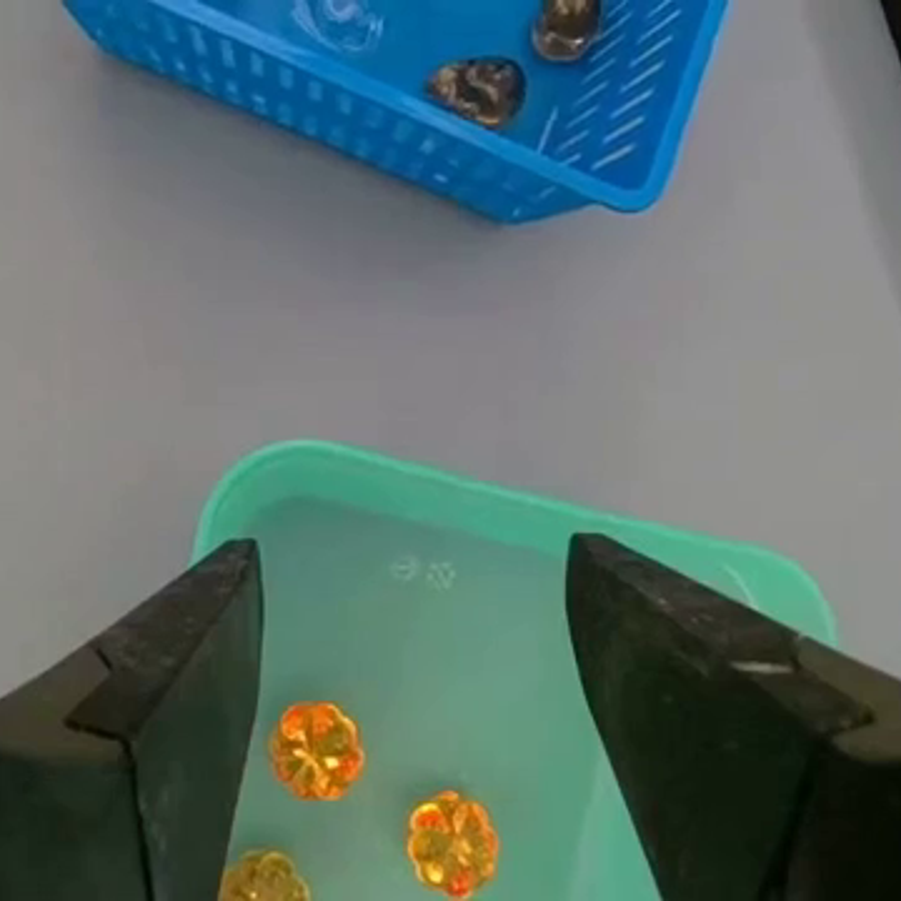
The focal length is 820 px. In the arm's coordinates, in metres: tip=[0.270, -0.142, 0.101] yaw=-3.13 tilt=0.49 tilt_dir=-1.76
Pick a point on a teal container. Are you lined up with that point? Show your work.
Teal container: pixel (414, 554)
Spot straight below the gripper: (333, 573)
Offset right in the image ≈ 0.021 m
Offset up in the image ≈ 0.005 m
Image right, in the arm's axes = (cos(yaw), sin(yaw)) = (cos(-3.13), sin(-3.13)) = (-1.000, -0.012)
Image up, in the arm's axes = (-sin(yaw), cos(yaw)) = (0.012, -1.000)
Move = offset right * image right + offset up * image up = 0.021 * (-1.000, -0.012) + 0.005 * (0.012, -1.000) = (-0.021, -0.005) m
New position = tip + move = (0.270, -0.142) + (-0.021, -0.005) = (0.249, -0.147) m
Length of the move = sqrt((-0.021)^2 + (-0.005)^2) = 0.022 m
Lined up (within 0.02 m)? 0.022 >= 0.02, so no
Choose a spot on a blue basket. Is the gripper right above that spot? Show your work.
Blue basket: pixel (324, 63)
Spot straight below the gripper: (333, 573)
Offset right in the image ≈ -0.009 m
Offset up in the image ≈ 0.103 m
Image right, in the arm's axes = (cos(yaw), sin(yaw)) = (cos(-3.13), sin(-3.13)) = (-1.000, -0.012)
Image up, in the arm's axes = (-sin(yaw), cos(yaw)) = (0.012, -1.000)
Move = offset right * image right + offset up * image up = -0.009 * (-1.000, -0.012) + 0.103 * (0.012, -1.000) = (0.010, -0.103) m
New position = tip + move = (0.270, -0.142) + (0.010, -0.103) = (0.280, -0.245) m
Length of the move = sqrt(0.010^2 + (-0.103)^2) = 0.103 m
Lined up (within 0.02 m)? 0.103 >= 0.02, so no
